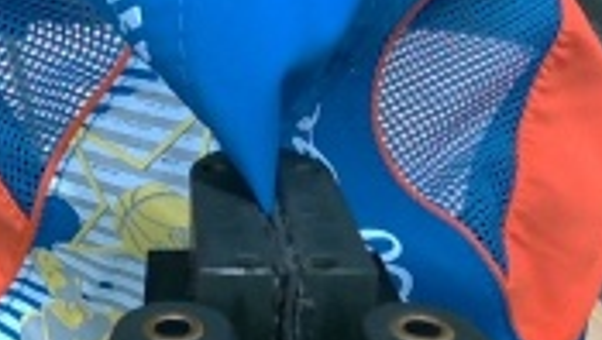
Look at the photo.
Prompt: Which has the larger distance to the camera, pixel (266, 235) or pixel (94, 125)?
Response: pixel (94, 125)

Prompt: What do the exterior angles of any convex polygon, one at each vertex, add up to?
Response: They always add up to 360 degrees.

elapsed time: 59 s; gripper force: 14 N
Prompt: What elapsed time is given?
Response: 59 s

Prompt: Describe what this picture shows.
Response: A black two-fingered gripper is pinching a piece of blue fabric, with orange-edged mesh panels on either side and a striped cloth with a yellow basketball print at the left.

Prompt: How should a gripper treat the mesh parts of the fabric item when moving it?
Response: Hold it by the solid fabric and avoid snagging or pulling on the mesh.

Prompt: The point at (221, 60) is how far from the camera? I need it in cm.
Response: 9.9 cm

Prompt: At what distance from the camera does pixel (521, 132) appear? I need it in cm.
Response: 14.1 cm

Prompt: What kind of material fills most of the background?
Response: Colourful fabric and mesh

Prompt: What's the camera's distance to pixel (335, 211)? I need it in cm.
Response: 9.4 cm

